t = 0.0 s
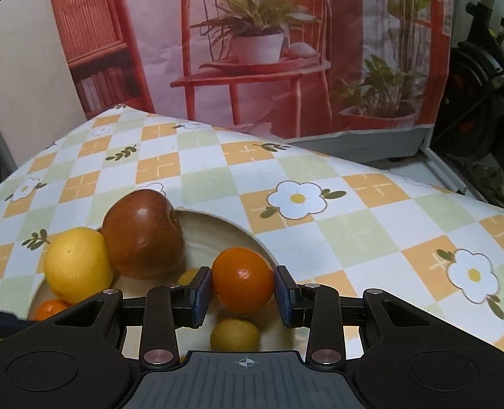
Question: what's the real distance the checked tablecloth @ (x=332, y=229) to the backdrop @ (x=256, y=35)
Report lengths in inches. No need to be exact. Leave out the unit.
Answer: 25

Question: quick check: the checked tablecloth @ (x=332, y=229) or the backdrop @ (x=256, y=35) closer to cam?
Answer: checked tablecloth

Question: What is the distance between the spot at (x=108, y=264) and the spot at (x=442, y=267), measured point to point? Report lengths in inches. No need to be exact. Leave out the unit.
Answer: 10

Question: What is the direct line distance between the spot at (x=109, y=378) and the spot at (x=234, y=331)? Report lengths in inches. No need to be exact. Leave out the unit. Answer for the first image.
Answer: 4

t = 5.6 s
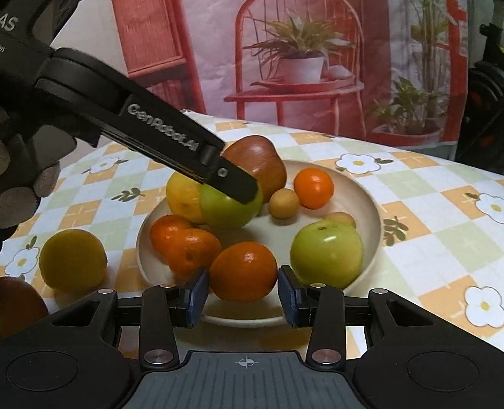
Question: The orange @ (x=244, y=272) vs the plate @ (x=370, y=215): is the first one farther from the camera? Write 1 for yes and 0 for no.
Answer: 0

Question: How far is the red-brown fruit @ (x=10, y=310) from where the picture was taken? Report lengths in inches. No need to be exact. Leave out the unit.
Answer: 5

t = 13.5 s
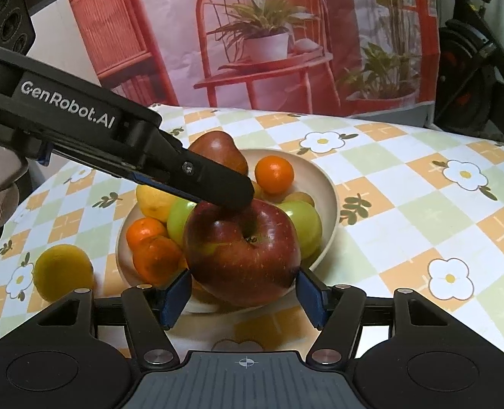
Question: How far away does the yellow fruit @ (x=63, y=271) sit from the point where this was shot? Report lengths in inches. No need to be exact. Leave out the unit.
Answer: 8

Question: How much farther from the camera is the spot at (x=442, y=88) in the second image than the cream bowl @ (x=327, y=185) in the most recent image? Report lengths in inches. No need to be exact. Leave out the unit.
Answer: 24

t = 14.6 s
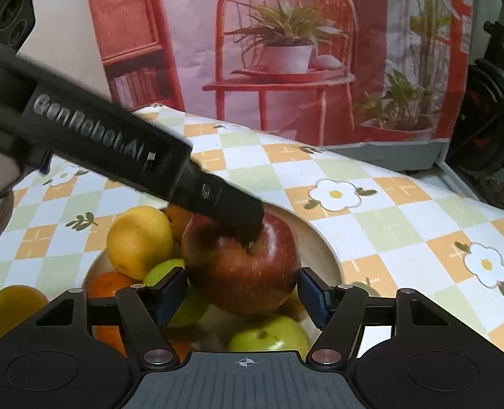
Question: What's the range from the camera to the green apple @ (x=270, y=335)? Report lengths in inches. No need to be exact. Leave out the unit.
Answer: 5

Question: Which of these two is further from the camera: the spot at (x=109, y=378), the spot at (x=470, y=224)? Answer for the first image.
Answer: spot at (x=470, y=224)

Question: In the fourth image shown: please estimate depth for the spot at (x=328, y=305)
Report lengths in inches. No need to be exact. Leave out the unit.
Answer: 4

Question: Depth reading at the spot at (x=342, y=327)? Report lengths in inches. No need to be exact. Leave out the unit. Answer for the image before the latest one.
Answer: 3

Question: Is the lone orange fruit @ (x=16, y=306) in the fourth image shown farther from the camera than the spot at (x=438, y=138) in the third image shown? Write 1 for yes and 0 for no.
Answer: 0

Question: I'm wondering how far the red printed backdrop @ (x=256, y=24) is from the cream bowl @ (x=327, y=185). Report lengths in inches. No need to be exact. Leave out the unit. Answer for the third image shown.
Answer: 28

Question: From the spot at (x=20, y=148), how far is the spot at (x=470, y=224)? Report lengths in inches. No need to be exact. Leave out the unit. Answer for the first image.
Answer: 58

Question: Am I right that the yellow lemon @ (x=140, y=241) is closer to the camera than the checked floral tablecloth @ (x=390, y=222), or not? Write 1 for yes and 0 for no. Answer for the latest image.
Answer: 1

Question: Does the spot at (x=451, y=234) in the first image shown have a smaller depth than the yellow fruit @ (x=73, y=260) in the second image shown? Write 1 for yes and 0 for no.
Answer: 0

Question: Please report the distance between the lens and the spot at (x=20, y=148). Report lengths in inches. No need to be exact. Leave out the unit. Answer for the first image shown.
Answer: 37

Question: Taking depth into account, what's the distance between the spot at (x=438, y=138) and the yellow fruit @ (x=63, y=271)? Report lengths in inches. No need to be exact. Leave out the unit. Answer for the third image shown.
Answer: 17

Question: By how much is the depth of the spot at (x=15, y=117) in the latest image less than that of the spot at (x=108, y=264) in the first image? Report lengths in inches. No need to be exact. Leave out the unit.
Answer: 5

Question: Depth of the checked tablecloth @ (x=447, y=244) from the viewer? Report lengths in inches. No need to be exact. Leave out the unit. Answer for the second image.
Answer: 8

